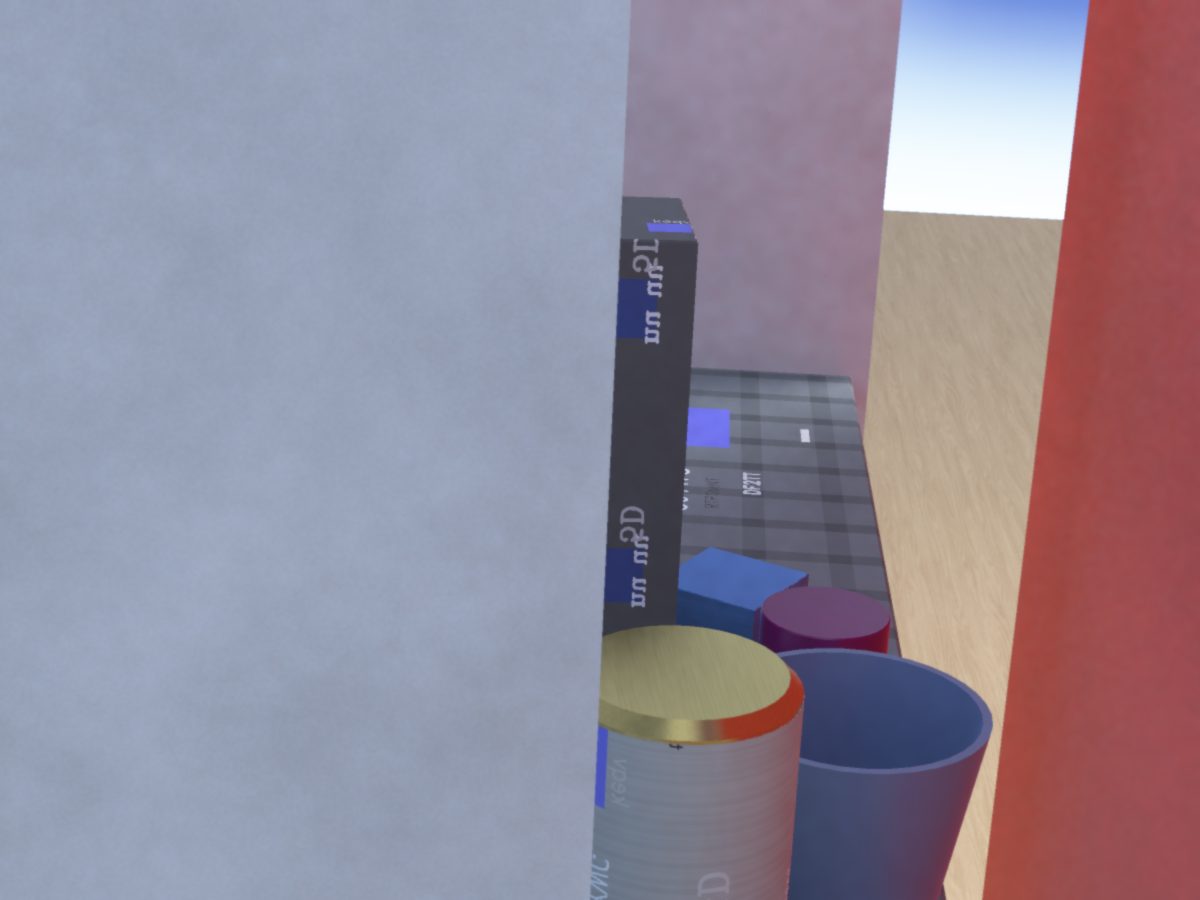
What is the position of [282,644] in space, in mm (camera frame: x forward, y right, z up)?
(435, -67, -41)

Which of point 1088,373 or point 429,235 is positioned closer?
point 429,235

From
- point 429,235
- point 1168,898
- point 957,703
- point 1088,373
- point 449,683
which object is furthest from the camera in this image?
point 1088,373

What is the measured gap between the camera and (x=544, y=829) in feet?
1.512

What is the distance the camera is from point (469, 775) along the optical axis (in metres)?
0.453

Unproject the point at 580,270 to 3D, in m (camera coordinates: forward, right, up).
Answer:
(0.418, -0.004, 0.036)

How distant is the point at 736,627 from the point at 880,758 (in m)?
0.120

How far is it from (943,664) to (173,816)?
225.4 centimetres

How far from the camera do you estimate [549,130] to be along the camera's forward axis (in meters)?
0.407

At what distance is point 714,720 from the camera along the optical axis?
0.527 metres

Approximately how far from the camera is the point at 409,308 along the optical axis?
1.361ft

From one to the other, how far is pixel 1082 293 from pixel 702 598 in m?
0.428

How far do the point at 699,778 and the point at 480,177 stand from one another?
0.189 m

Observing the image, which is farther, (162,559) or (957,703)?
(957,703)

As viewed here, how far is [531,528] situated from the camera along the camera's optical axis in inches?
17.15

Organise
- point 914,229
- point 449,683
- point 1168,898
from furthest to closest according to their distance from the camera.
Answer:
point 914,229
point 1168,898
point 449,683

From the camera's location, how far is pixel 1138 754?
0.928 m

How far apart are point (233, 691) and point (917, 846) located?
0.261 meters

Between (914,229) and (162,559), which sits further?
(914,229)

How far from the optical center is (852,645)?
2.379 feet

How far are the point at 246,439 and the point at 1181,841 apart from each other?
548 mm

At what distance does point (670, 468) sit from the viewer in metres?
0.712

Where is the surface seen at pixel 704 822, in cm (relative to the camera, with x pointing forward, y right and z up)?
(53.2, 2.7, -9.6)
